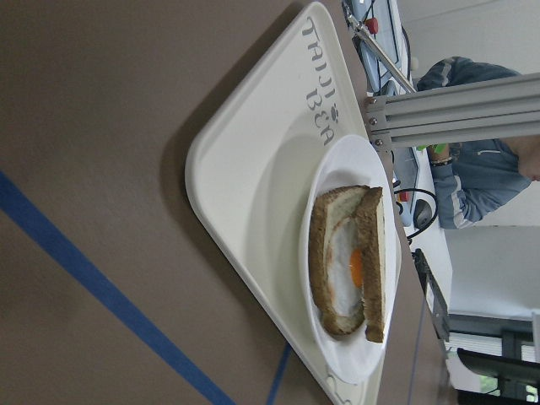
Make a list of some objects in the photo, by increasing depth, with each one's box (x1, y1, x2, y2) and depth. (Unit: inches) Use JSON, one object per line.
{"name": "cream plastic tray", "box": [186, 3, 384, 404], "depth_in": 10.9}
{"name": "egg sandwich", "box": [308, 186, 385, 343], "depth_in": 13.6}
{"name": "white oval plate", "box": [299, 135, 397, 384], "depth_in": 14.4}

